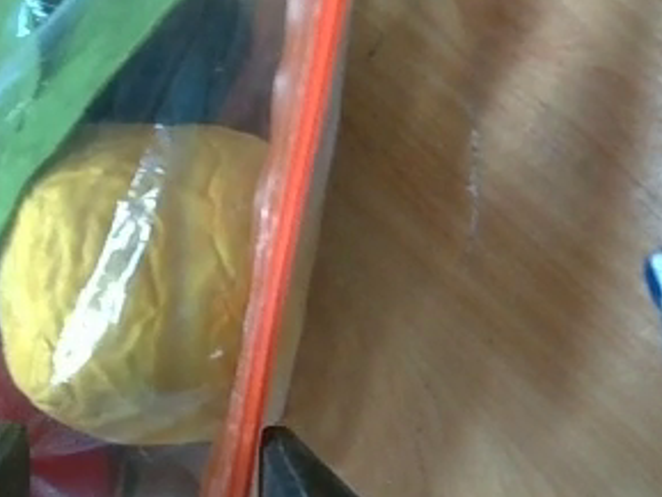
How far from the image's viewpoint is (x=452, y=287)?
0.601ft

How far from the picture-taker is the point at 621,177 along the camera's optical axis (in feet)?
0.532

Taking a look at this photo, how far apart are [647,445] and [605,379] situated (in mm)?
13

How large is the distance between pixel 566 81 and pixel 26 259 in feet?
0.324

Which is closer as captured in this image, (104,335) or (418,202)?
(104,335)

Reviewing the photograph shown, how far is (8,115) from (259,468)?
7.2 centimetres

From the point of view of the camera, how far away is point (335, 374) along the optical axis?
0.664ft

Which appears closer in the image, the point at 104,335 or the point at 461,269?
the point at 104,335

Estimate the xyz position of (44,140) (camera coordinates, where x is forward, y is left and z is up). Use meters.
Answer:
(0.143, 0.047, 0.018)

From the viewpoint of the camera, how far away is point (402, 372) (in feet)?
0.627

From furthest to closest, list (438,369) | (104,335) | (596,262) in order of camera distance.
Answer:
(438,369) > (596,262) > (104,335)

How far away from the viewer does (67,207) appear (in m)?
0.138

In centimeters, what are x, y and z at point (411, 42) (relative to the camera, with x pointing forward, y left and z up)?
(18.7, -1.5, 4.1)

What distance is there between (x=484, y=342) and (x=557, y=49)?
0.055 meters

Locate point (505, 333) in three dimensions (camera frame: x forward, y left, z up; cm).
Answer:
(17.6, -3.2, -1.6)

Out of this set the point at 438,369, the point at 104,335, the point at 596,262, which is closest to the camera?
the point at 104,335

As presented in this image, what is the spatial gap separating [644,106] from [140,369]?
0.094 meters

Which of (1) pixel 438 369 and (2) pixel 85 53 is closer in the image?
(2) pixel 85 53

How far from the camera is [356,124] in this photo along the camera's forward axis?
0.197m

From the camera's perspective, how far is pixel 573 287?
16.8cm

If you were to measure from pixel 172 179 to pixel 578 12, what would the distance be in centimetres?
7.8

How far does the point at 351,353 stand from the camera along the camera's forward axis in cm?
19.9

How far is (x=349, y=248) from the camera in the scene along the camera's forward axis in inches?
7.84
